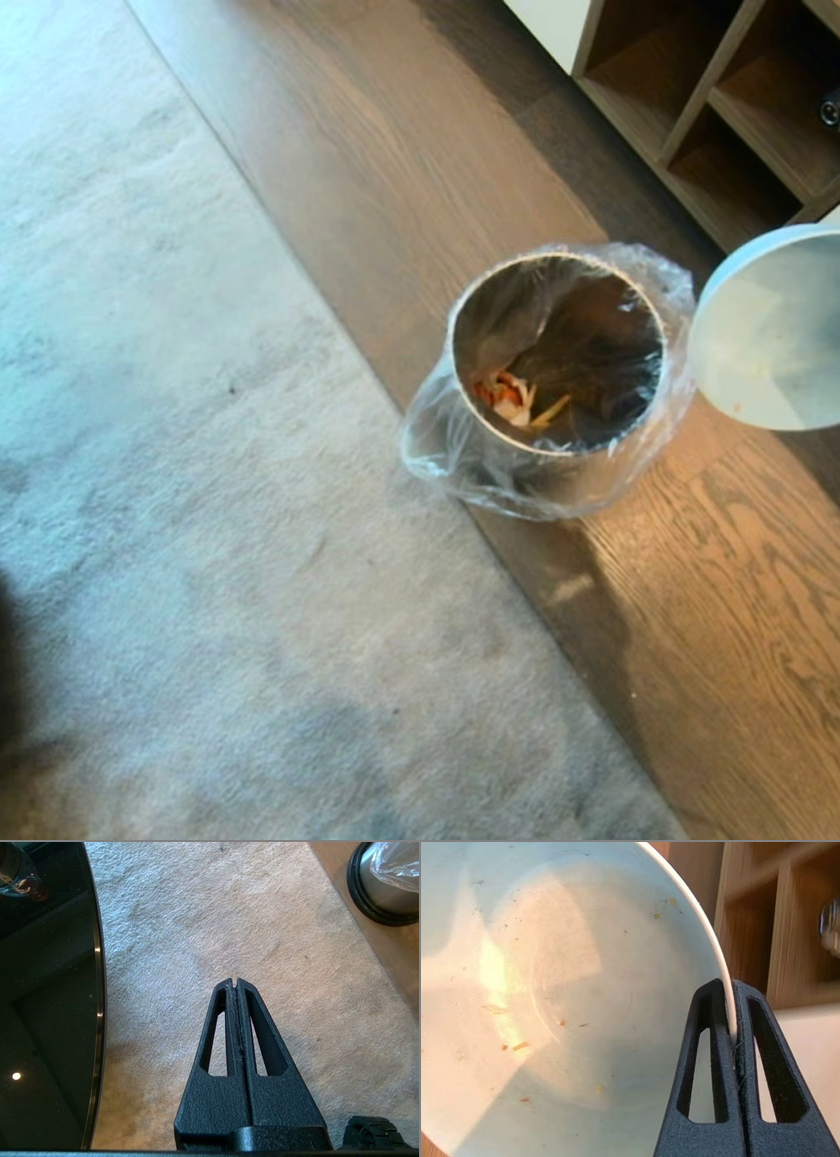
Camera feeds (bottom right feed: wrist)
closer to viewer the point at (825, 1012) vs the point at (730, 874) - the point at (825, 1012)
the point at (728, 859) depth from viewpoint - 65.6 cm
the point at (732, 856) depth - 65.2 cm
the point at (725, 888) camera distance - 63.7 cm
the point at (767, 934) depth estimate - 64.0 cm
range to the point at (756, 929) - 62.0 cm
